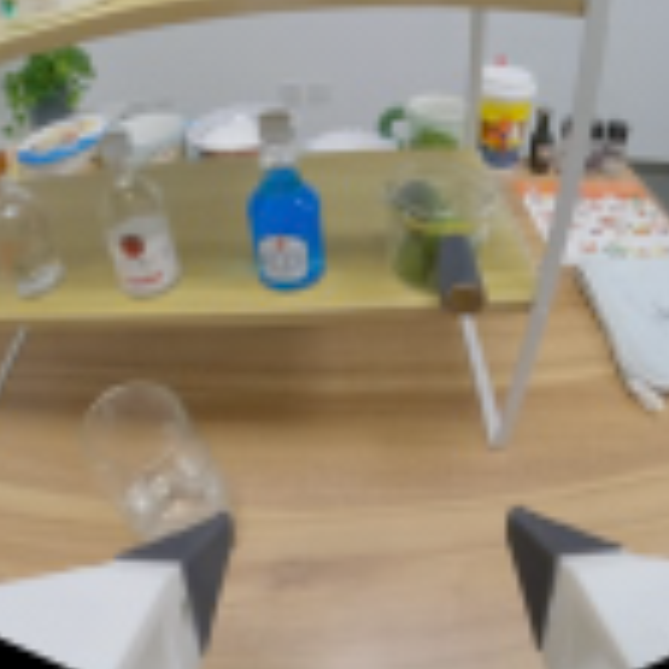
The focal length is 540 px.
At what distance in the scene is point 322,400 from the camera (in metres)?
0.446

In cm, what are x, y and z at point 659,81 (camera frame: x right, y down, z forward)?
(147.1, -109.9, 183.4)

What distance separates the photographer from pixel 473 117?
15.83 inches

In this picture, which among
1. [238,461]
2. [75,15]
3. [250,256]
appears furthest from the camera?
[238,461]

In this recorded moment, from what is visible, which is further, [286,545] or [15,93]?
[15,93]

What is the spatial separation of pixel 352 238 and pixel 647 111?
2348 millimetres

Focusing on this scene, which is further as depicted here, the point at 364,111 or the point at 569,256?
the point at 364,111

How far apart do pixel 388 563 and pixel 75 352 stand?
0.366m

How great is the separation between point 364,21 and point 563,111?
3.117 ft

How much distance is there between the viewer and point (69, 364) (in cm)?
48.5

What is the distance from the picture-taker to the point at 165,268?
297mm

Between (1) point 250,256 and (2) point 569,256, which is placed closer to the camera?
(1) point 250,256

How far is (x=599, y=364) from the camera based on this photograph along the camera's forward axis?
45.2 centimetres

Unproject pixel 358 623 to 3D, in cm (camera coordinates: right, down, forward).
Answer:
(1.4, 19.3, 31.1)

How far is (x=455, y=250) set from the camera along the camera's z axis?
0.253 metres

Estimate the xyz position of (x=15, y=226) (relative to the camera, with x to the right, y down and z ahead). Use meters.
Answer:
(-0.196, -0.060, 0.274)

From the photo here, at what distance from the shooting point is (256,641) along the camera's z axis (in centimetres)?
30.3

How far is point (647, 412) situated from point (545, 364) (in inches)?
4.25

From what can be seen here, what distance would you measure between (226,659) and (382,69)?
2.043 m

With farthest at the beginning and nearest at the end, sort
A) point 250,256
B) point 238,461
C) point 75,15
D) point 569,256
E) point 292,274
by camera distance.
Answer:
point 569,256, point 238,461, point 250,256, point 292,274, point 75,15

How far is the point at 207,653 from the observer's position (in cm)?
29.5

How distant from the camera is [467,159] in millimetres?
415

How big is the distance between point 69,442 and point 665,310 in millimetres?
586
